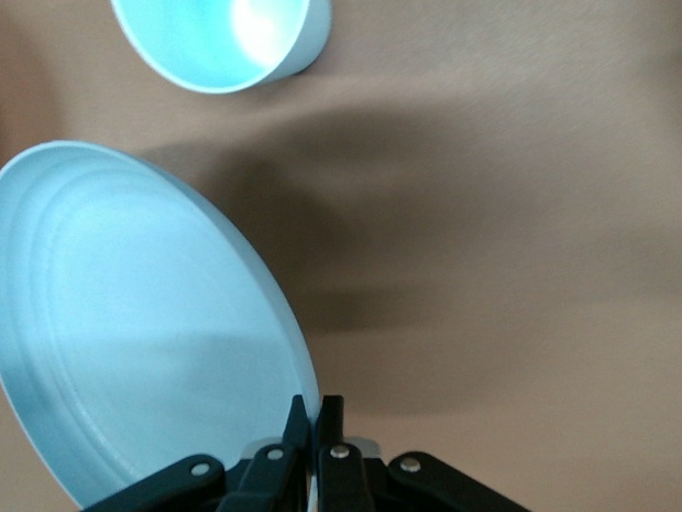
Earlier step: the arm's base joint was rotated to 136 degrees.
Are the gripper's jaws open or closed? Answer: Closed on a thin rim
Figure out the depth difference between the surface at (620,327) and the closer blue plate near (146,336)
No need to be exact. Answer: Relative to the camera, the surface at (620,327) is deeper than the blue plate near (146,336) by 2 inches.
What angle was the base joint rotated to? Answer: The base joint was rotated to 136 degrees.
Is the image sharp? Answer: No, slightly soft and grainy
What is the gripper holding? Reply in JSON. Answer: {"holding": "light blue plate"}
